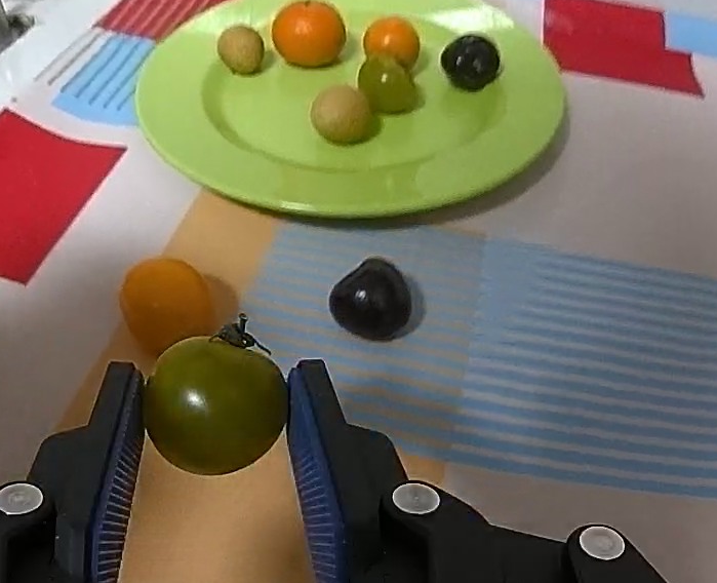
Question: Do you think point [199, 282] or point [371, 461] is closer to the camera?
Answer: Point [371, 461]

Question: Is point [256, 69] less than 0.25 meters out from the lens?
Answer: No

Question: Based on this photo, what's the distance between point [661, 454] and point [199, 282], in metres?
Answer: Approx. 0.168 meters

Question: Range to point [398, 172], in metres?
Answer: Approx. 0.261 meters

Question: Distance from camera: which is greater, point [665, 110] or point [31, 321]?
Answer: Point [665, 110]

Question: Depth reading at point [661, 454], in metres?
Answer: Approx. 0.193 meters

